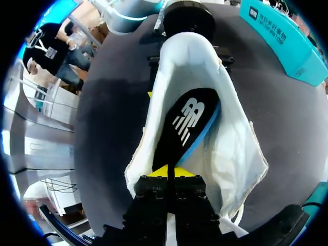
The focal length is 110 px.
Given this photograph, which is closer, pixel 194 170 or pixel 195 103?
pixel 195 103

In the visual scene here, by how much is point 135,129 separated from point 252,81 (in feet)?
0.81

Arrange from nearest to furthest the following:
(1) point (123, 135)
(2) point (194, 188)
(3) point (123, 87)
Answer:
(2) point (194, 188) → (1) point (123, 135) → (3) point (123, 87)

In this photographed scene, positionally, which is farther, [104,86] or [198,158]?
[104,86]

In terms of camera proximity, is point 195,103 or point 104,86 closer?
point 195,103

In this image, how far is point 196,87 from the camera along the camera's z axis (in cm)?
12.2

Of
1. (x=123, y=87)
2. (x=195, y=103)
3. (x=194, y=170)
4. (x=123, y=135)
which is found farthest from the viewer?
(x=123, y=87)

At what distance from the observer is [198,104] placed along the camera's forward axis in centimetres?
12.1

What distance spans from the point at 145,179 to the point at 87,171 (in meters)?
0.23

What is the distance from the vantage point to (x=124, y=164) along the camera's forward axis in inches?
7.04

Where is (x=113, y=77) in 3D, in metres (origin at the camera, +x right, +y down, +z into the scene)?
(-0.147, -0.124, 0.229)

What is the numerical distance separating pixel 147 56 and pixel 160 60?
180mm

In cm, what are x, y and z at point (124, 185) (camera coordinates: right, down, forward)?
(-9.1, 11.5, 17.1)

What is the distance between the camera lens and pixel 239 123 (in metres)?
0.09

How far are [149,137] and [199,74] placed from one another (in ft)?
0.27

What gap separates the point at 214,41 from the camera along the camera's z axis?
192 millimetres

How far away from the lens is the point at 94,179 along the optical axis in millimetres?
187

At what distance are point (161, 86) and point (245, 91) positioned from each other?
16.1cm

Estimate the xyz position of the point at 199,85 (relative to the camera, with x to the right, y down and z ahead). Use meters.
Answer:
(0.033, -0.048, 0.119)

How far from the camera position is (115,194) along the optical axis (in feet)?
0.56

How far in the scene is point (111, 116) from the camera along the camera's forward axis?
0.20m

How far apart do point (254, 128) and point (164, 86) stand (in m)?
0.16

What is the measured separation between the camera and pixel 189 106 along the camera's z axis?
0.13m
